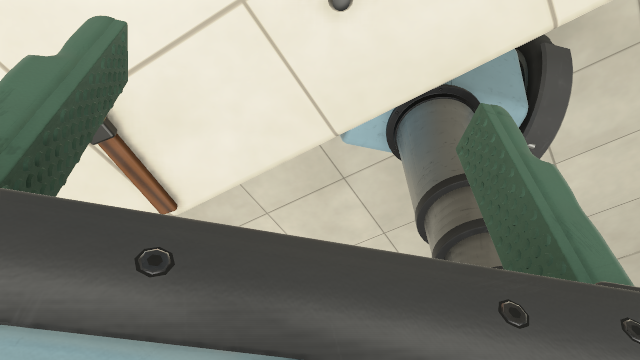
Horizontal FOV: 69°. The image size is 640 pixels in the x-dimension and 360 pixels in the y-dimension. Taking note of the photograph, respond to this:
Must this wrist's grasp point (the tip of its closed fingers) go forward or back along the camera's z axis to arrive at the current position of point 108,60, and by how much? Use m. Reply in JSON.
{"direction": "back", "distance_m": 0.027}

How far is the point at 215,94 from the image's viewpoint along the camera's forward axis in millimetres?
402

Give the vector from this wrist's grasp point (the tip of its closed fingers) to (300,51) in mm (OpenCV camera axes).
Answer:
(-12, -76, 228)

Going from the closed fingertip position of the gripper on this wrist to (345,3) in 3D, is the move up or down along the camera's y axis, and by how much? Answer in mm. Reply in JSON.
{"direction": "up", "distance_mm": 92}

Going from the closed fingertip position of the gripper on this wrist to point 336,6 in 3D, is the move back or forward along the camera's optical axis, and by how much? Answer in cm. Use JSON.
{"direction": "forward", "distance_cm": 17.1}

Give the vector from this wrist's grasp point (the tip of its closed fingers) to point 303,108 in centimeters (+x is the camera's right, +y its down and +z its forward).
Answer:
(-1.1, -3.5, 26.3)

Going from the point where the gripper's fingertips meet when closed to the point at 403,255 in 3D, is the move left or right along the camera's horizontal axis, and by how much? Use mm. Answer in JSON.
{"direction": "right", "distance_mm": 16}

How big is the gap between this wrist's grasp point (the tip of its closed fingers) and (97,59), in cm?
6.2

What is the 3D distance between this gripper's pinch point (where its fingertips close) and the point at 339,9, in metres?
0.195

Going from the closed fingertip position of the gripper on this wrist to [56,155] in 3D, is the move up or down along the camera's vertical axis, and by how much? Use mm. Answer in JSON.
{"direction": "down", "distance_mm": 23}

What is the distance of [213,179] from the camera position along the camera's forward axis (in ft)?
1.520

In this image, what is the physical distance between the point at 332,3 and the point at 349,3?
12 mm

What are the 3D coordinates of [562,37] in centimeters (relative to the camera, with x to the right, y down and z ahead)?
(63.0, -37.0, 121.3)

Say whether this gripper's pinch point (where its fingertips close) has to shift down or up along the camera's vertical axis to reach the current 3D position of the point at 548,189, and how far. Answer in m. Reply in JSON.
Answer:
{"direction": "down", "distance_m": 0.031}

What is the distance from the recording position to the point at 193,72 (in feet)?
1.275

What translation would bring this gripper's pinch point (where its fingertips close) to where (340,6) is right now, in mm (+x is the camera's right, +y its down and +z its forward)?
(18, -91, 171)

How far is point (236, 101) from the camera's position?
16.02 inches

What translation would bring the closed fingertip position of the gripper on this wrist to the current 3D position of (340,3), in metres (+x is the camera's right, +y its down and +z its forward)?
(0.018, -0.092, 0.169)
